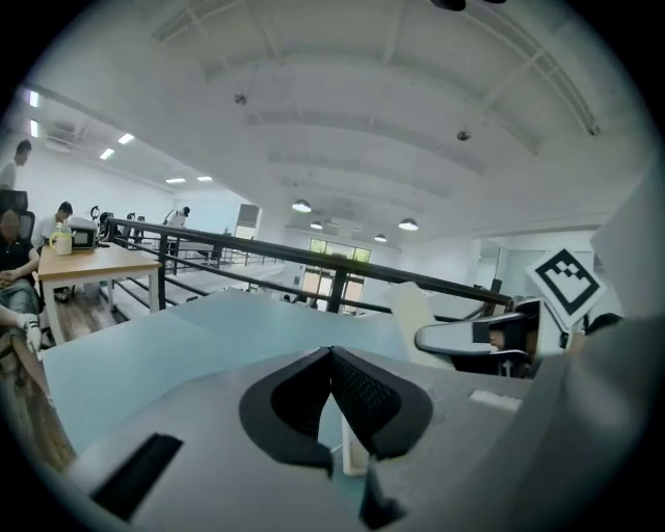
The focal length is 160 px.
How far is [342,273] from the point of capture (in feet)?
2.784

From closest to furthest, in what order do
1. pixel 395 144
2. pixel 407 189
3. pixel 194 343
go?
pixel 194 343, pixel 395 144, pixel 407 189

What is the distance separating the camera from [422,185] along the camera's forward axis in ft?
13.007

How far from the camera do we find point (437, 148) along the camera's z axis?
2546 mm

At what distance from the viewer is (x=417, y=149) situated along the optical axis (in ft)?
9.228

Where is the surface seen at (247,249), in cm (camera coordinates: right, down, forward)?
(-50.4, -9.1, 85.3)

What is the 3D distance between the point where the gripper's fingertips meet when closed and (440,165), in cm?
463.7

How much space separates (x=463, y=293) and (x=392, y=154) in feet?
12.527

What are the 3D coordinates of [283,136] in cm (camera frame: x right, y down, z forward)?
(-127.3, -326.5, 320.8)

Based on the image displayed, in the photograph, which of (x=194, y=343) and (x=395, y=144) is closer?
(x=194, y=343)

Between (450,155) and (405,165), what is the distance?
114.5 centimetres

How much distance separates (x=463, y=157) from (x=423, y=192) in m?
1.782

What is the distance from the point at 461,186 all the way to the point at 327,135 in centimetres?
379.1

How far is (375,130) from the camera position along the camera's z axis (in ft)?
8.675

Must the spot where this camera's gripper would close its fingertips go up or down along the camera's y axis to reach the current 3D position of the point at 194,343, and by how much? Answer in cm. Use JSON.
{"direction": "down", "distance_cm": 15.5}

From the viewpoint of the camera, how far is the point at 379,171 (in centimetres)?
397.6

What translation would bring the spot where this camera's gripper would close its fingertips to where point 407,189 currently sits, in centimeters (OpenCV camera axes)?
(231.4, -242.4, 424.2)

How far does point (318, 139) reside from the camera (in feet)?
10.614

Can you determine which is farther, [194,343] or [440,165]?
[440,165]

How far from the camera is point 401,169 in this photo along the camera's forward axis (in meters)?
3.641

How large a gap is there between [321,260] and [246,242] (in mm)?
464

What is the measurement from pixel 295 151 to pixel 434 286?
15.479 feet

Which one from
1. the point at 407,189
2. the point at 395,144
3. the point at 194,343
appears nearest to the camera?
the point at 194,343

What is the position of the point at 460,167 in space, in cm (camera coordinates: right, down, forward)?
(305.7, -234.7, 277.9)

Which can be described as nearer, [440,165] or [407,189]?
[440,165]

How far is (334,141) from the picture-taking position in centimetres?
323.9
